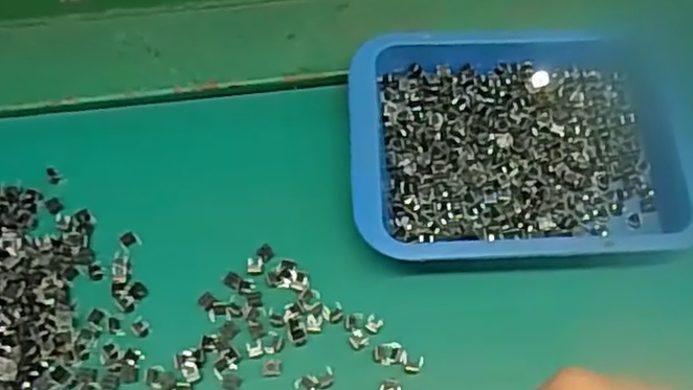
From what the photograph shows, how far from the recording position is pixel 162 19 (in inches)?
14.84

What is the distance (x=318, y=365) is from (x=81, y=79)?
7.38 inches

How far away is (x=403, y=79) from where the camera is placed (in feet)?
1.156

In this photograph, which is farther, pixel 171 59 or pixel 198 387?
pixel 171 59

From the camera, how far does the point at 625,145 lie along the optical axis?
1.106 ft

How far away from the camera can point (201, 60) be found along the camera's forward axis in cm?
36.3

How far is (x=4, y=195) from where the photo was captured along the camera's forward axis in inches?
13.14

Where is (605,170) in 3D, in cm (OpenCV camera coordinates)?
(12.2, -1.1, 33.1)

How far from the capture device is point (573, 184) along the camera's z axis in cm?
32.6

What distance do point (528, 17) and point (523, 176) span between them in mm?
100

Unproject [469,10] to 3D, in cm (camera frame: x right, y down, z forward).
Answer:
(6.5, -9.6, 37.5)

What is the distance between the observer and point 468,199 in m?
0.325

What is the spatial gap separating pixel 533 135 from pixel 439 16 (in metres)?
0.084

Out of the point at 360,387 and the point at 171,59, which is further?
the point at 171,59

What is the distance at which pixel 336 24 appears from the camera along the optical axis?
371 mm

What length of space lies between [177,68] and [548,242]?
0.199m

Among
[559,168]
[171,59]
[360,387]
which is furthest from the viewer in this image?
[171,59]

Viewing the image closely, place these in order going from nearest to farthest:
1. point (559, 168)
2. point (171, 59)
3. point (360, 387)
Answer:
point (360, 387) → point (559, 168) → point (171, 59)

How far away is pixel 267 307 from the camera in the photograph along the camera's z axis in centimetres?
31.0

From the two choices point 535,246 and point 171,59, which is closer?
point 535,246

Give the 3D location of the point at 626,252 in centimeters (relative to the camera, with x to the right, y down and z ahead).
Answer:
(11.8, 2.4, 29.4)

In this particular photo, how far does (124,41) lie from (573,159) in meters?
0.230

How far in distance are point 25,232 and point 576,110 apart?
10.24 inches
